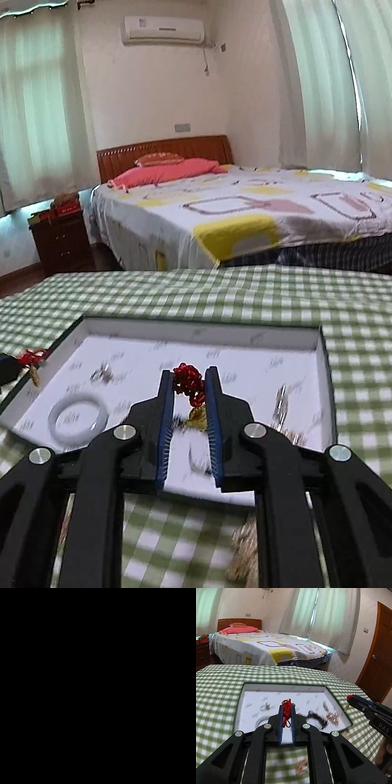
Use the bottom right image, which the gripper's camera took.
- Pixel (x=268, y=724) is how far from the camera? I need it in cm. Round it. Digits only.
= 7
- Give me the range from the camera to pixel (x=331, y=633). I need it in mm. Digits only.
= 1368
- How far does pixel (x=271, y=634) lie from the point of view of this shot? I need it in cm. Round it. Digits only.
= 160
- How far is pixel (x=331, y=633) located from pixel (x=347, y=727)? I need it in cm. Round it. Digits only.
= 164
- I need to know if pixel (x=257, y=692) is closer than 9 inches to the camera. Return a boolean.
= false
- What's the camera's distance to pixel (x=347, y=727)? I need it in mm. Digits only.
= 221
